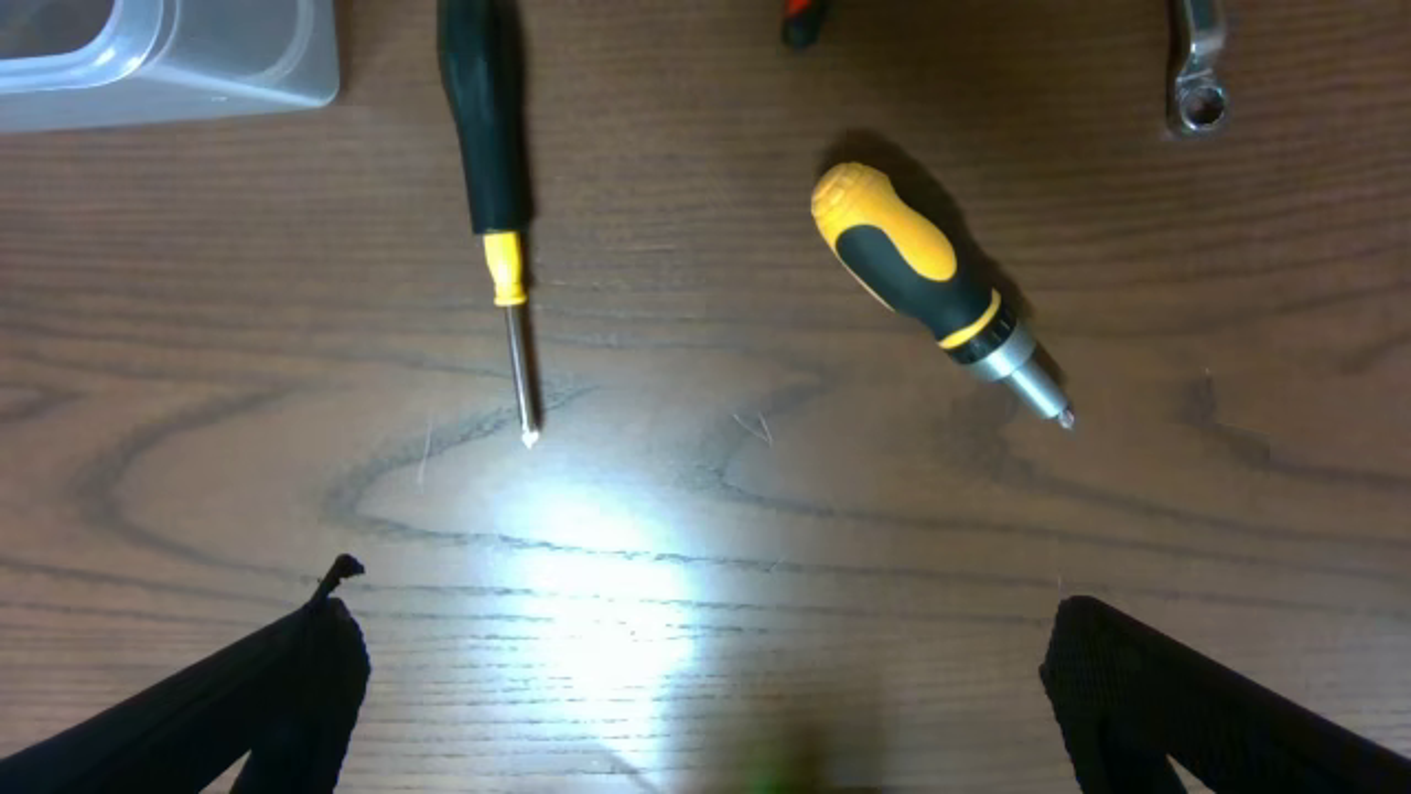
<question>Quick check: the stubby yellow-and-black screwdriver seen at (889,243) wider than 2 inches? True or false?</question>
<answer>False</answer>
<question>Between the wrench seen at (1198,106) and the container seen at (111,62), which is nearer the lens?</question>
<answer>Pretty sure it's the container.</answer>
